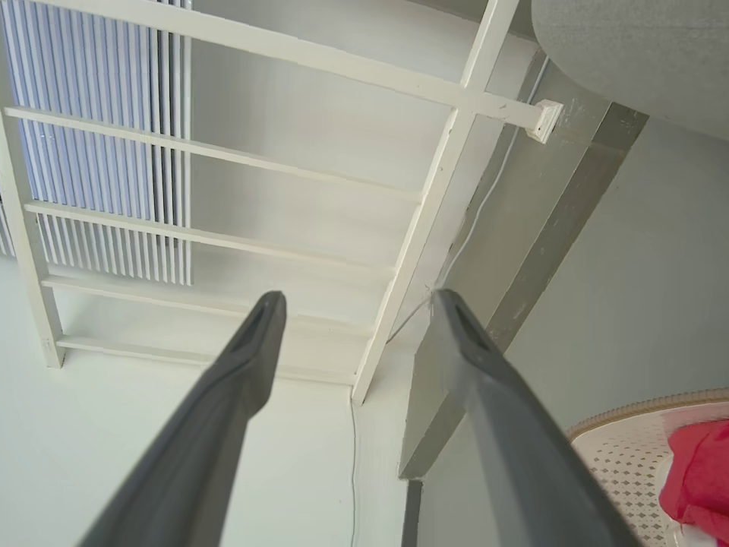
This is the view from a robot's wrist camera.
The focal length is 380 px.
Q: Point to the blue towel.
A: I can't answer that: there isn't a blue towel in the photo.
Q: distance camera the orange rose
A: I'd need a view that shows the orange rose, and this one doesn't.
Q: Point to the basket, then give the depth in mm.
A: (627, 456), 429 mm
